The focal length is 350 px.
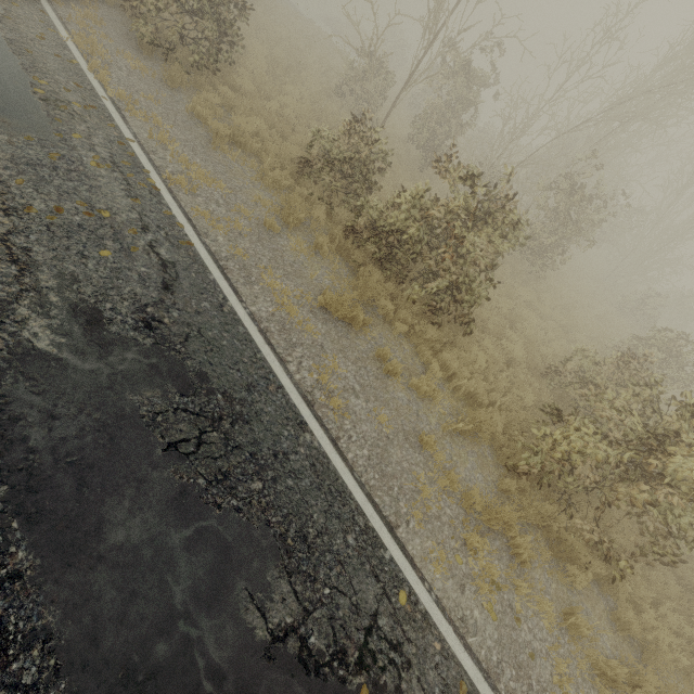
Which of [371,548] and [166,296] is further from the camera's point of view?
[166,296]

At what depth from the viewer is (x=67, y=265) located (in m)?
4.58

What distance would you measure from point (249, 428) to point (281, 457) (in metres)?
0.55

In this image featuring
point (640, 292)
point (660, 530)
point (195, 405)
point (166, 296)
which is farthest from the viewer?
point (640, 292)

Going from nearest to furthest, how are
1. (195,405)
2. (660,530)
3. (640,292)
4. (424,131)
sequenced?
(195,405)
(660,530)
(424,131)
(640,292)

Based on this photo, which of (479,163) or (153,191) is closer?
(153,191)

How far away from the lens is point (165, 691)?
2.80 metres

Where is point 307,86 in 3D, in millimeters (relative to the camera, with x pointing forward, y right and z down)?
(14023, -1600, -10539)

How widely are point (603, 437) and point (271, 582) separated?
259 inches

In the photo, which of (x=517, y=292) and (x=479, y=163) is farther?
(x=479, y=163)

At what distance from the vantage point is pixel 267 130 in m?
10.6

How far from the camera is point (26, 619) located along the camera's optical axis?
2666 millimetres

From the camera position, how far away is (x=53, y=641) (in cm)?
267

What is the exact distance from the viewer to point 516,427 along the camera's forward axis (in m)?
7.69

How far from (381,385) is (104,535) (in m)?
4.57

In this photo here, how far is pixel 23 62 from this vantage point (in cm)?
662

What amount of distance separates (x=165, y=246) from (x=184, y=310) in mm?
1380

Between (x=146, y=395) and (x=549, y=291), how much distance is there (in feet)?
52.3

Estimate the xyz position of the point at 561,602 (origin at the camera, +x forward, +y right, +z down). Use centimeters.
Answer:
(568, 351, 418)

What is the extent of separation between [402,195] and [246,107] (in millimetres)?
7043

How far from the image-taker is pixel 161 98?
882 centimetres

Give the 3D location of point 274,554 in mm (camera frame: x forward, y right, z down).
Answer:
(3811, -792, 2280)

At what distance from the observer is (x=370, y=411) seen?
6070 millimetres
